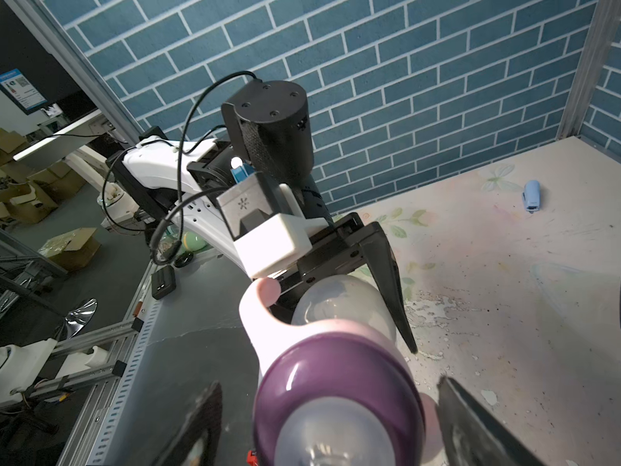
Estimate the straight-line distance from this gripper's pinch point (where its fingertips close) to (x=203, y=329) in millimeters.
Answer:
622

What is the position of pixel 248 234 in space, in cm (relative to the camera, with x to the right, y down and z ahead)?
(-3.6, 0.1, 15.5)

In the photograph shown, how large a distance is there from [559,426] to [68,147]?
1146 mm

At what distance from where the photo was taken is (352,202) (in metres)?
0.784

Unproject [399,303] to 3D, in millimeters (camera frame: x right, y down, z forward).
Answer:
(69, 50, 195)

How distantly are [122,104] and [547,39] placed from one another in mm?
920

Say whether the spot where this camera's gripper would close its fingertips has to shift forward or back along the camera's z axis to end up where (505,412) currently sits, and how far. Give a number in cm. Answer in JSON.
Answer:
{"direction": "forward", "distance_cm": 25.7}

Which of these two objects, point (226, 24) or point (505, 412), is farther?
point (226, 24)

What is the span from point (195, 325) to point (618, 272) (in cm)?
84.6

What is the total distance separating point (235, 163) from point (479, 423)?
0.674ft

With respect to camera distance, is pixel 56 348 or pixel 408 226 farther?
pixel 56 348

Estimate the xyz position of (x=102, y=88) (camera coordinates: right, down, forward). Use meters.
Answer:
(-0.420, -0.272, 0.562)

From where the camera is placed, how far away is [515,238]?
512mm

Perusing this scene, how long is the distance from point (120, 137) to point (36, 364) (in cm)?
60.6

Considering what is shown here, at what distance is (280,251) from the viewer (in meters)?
0.148

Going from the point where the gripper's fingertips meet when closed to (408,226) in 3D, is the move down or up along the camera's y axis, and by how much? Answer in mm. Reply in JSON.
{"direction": "up", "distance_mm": 67}

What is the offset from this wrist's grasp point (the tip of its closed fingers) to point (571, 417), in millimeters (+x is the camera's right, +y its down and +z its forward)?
(344, 176, 231)

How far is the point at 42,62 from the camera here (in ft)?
1.959

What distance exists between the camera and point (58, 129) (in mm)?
733

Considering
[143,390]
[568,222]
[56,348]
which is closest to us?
[568,222]

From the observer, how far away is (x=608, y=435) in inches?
11.90

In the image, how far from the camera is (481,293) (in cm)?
46.6

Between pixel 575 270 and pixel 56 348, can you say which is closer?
pixel 575 270

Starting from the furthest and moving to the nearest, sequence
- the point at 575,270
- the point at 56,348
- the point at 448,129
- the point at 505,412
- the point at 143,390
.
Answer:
the point at 56,348 > the point at 448,129 > the point at 143,390 > the point at 575,270 > the point at 505,412

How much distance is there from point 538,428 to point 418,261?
0.988ft

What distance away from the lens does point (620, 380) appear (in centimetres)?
33.0

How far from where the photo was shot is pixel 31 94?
630 mm
